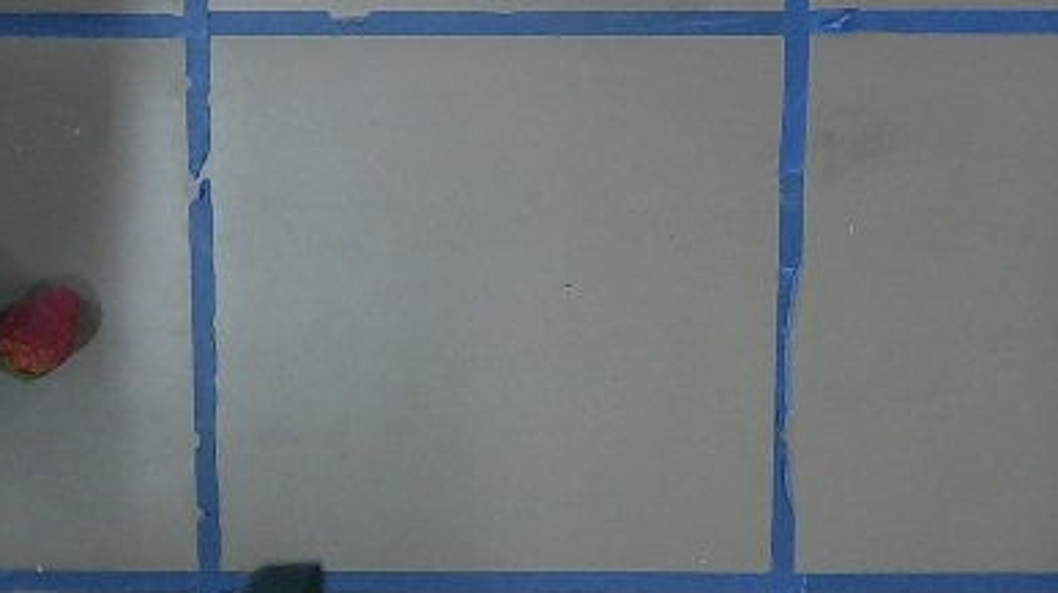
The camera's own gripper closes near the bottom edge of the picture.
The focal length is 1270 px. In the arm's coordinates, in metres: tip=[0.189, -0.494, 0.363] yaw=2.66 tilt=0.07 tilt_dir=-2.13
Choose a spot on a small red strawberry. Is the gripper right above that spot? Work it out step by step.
Small red strawberry: at (36, 332)
Spot straight below the gripper: (643, 239)
Gap right in the image ≈ -0.241 m
Gap up in the image ≈ -0.029 m
Image right, in the arm's axes = (cos(yaw), sin(yaw)) = (cos(2.66), sin(2.66)) = (-0.886, 0.463)
Image up, in the arm's axes = (-sin(yaw), cos(yaw)) = (-0.463, -0.886)
Move = gap right · image right + gap up · image up = -0.241 · (-0.886, 0.463) + (-0.029) · (-0.463, -0.886) = (0.227, -0.086) m
New position = tip + move = (0.189, -0.494) + (0.227, -0.086) = (0.416, -0.580) m
Distance to move = √(0.227² + (-0.086)²) = 0.243 m
Lined up (within 0.02 m)? 0.243 ≥ 0.02, so no
